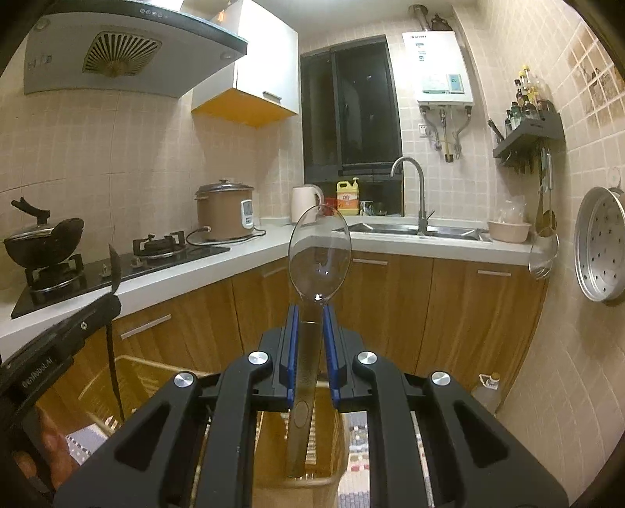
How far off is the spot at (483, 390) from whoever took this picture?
Roughly 670 mm from the viewpoint.
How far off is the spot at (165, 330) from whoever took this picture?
Roughly 484 mm from the viewpoint.
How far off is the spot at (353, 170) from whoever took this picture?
Roughly 1485 mm from the viewpoint.
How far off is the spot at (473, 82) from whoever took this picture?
Roughly 881 mm from the viewpoint.
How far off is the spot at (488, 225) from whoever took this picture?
Roughly 866 mm from the viewpoint.
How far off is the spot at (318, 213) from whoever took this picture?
Roughly 138 mm from the viewpoint.
